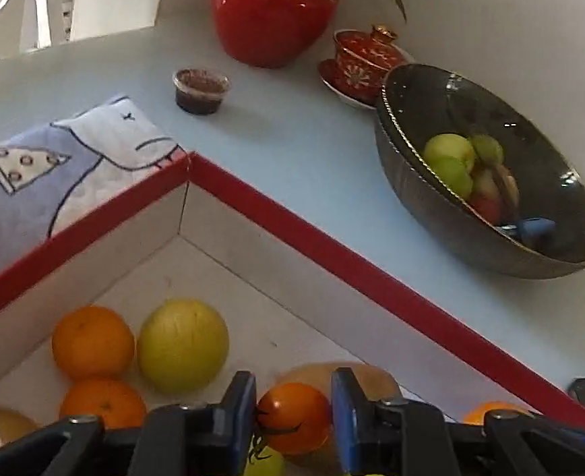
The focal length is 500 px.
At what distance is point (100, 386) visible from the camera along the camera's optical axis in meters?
0.202

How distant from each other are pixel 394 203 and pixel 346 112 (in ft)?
0.528

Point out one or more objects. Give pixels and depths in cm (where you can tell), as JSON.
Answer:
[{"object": "red teacup", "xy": [362, 63], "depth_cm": 53.7}, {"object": "small orange-red tomato", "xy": [295, 417], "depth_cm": 12.5}, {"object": "dark bowl", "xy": [555, 255]}, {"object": "small sauce cup", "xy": [201, 91], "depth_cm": 46.3}, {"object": "red-rimmed box", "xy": [346, 261], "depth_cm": 26.4}, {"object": "red potted plant", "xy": [275, 12], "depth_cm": 52.6}]

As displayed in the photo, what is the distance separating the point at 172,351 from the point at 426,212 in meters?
0.251

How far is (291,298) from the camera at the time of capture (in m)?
0.296

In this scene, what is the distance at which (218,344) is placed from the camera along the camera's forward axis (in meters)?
0.229

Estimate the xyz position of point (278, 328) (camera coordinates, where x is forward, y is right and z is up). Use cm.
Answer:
(29.1, -0.8, -5.3)

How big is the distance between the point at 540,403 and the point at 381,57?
0.420 m

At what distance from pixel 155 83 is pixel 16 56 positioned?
6.43 inches

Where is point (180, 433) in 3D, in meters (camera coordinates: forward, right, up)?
(0.085, -0.020, -0.035)

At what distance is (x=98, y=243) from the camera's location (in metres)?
0.240

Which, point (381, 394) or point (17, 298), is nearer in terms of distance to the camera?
point (17, 298)

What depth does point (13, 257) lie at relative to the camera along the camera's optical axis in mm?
261

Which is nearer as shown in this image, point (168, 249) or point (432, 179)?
point (168, 249)

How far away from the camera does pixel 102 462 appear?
0.268 ft

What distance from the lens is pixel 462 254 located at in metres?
0.409

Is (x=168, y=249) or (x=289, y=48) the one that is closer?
(x=168, y=249)

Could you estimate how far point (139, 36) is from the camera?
0.571 metres
